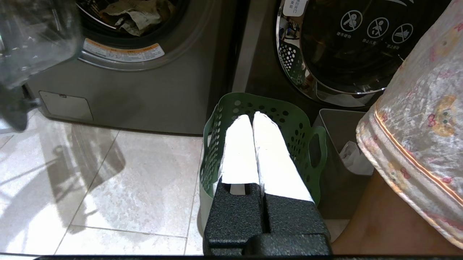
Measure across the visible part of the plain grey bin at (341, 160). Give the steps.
True span ≈ 37.5 cm
Endpoints: (339, 110), (345, 218)
Span in pixels = √((345 − 339)² + (218 − 110)²) = 108 px
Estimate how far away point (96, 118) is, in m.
0.887
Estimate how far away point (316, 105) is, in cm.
78.6
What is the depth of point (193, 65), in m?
0.738
